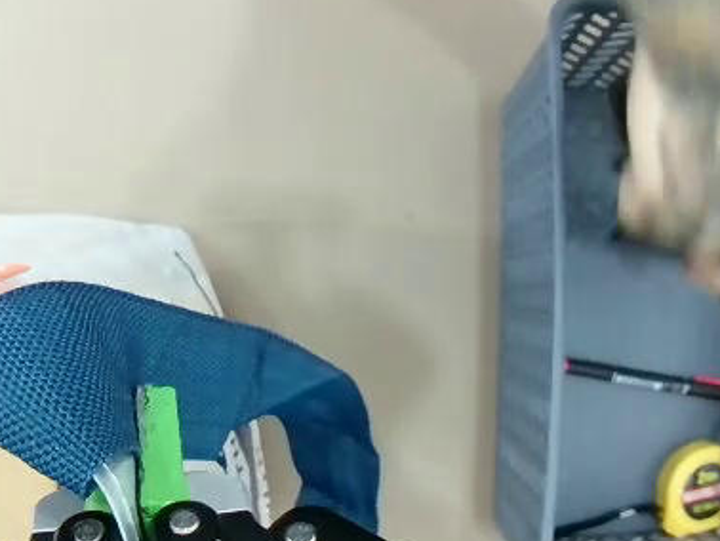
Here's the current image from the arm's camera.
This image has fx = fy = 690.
Prompt: At what distance from the camera does the yellow tape measure appear? Reply in plain English.
Response: 330 mm.

Prompt: How far does the camera sit from the spot at pixel x=564, y=534? Reply in plain English.
Response: Somewhere near 335 mm.

Prompt: How far back from the lens is the navy strap at x=113, y=372? Reply in plain English.
Response: 131 mm.

Prompt: I'd like the distance from the camera to the spot at pixel x=320, y=136. Reply in plain English.
Response: It's 333 mm away.

